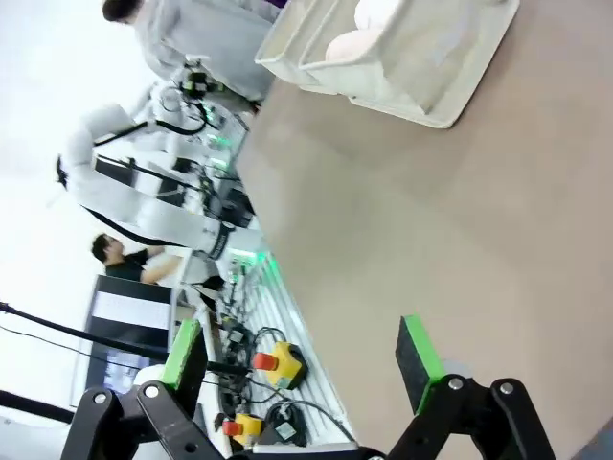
Between the white roll at [378, 12] and the point at [574, 184], what's the distance?

14.2 inches.

How far does the white roll at [378, 12] lie from the point of view of this shot?

16.4 inches.

Which is farther from the spot the photo was taken from, the point at [338, 259] or the point at [353, 132]?

The point at [353, 132].

